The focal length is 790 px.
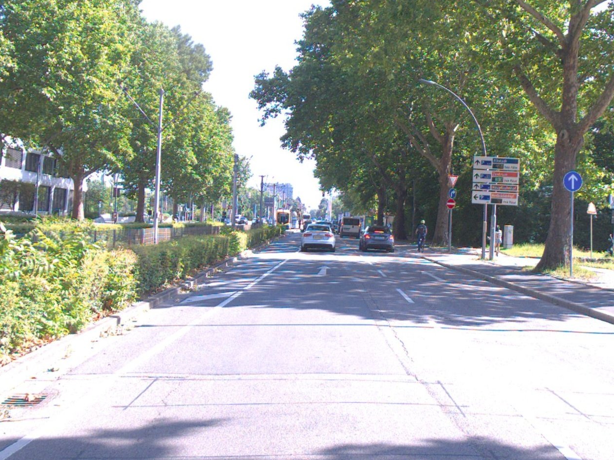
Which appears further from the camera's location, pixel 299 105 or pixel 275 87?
pixel 275 87

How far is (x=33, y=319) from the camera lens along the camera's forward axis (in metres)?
9.14

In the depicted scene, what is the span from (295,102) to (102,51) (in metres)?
12.4

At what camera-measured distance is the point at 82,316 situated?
33.3ft

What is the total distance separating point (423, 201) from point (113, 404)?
6668 cm

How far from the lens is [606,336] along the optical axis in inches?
515

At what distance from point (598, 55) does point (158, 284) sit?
1763 centimetres

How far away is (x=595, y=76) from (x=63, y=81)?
31945mm

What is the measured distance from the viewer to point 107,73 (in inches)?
2135

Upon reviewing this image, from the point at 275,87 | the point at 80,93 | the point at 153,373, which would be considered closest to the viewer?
the point at 153,373

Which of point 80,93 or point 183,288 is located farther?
point 80,93

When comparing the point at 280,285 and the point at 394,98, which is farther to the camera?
the point at 394,98

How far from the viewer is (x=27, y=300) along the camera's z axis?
9182 mm

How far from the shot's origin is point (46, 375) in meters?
8.48

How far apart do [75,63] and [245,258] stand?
2022cm

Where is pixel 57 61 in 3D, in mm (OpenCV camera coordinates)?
(-14231, -9230, 45925)

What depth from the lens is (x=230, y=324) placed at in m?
12.6

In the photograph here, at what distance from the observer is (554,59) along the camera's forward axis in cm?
2550

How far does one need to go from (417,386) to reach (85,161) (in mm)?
65885

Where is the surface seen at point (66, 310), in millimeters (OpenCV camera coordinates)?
(-2986, 954, 9993)

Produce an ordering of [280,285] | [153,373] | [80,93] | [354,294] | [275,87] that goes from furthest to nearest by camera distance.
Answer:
[275,87] → [80,93] → [280,285] → [354,294] → [153,373]

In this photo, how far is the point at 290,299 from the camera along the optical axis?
1689 centimetres

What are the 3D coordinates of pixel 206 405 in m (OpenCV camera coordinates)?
(-0.88, 1.48, 7.05)
